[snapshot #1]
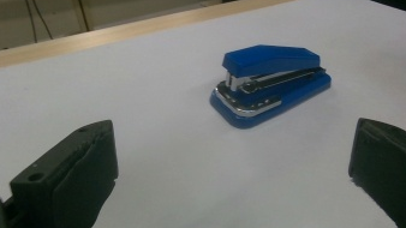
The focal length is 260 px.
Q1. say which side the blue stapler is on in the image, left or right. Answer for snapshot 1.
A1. right

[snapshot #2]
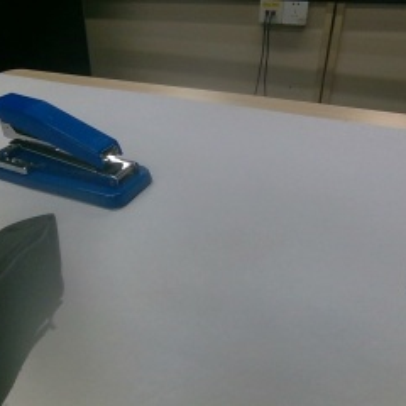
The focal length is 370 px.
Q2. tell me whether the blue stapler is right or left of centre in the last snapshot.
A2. left

